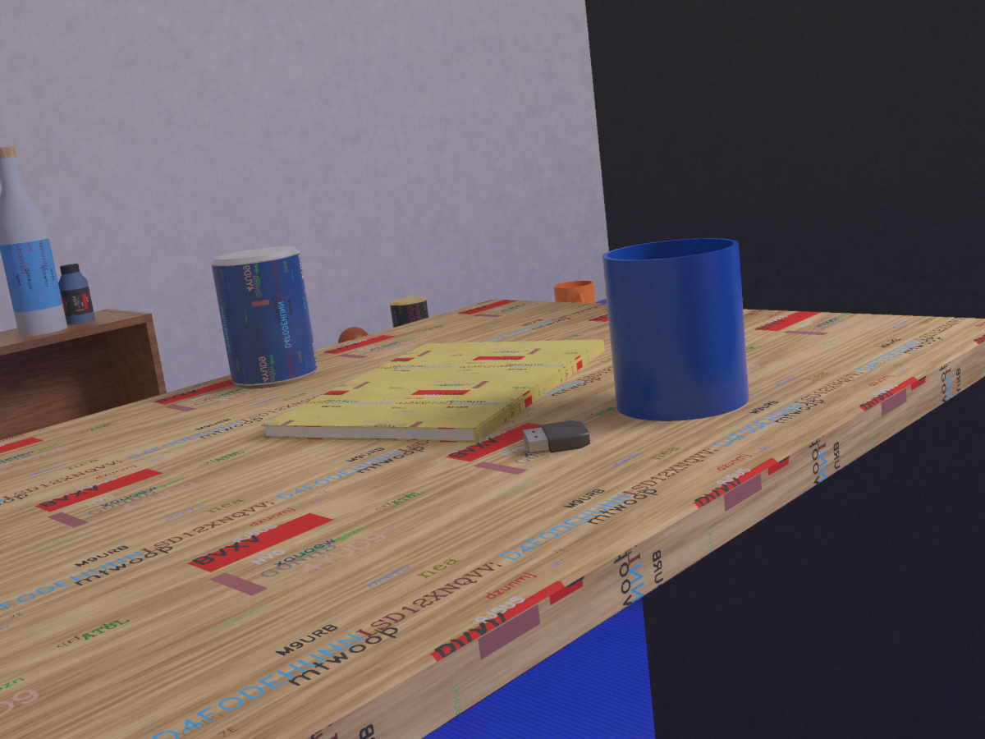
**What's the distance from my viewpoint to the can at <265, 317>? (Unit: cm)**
90 cm

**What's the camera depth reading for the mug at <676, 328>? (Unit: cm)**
67 cm

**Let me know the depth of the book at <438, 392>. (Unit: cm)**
79 cm

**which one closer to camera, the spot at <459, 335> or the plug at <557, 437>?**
the plug at <557, 437>

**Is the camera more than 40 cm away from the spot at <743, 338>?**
yes

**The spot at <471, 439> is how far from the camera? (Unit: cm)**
69 cm

